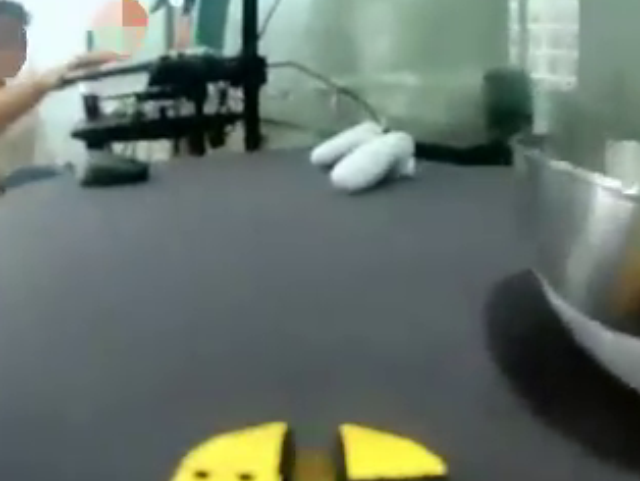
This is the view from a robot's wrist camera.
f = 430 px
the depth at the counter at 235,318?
About 8.3 inches.
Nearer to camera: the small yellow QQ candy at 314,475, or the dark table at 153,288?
The small yellow QQ candy.
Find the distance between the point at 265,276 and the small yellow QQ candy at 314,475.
About 6.2 inches.
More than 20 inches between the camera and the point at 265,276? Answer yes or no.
No.
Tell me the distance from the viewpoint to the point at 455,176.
About 20.3 inches.
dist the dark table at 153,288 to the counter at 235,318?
About 2.5 inches.
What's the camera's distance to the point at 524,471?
About 4.5 inches.
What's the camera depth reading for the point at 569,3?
About 17.5 inches.
